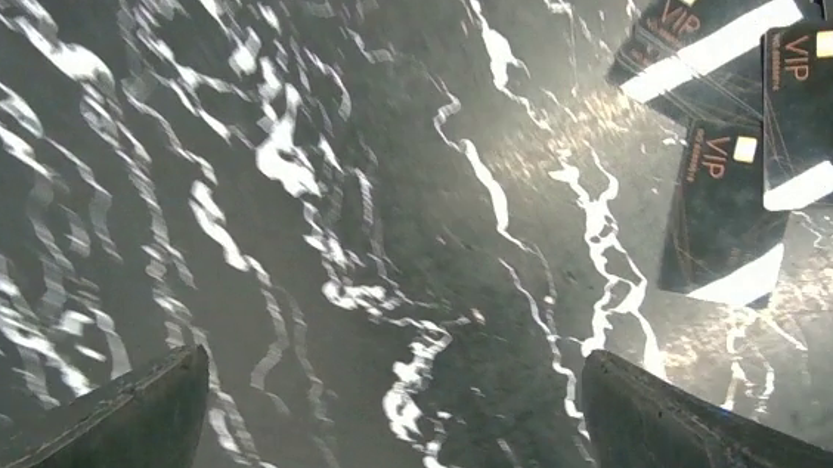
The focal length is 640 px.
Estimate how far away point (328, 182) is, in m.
0.35
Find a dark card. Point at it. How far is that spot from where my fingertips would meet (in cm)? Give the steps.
Where the fingertips would meet: pixel (391, 362), depth ≈ 14.9 cm
Dark card: pixel (827, 73), depth ≈ 30.0 cm
Forward = object depth - fingertip depth = 30.0 - 14.9 = 15.1 cm
Right of the fingertips ≈ 20.5 cm
Down from the fingertips ≈ -11.9 cm
Distance = sqrt(forward^2 + right^2 + down^2) = sqrt(15.1^2 + 20.5^2 + (-11.9)^2) = 28.1 cm
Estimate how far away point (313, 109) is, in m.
0.35
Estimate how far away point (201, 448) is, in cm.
37.3
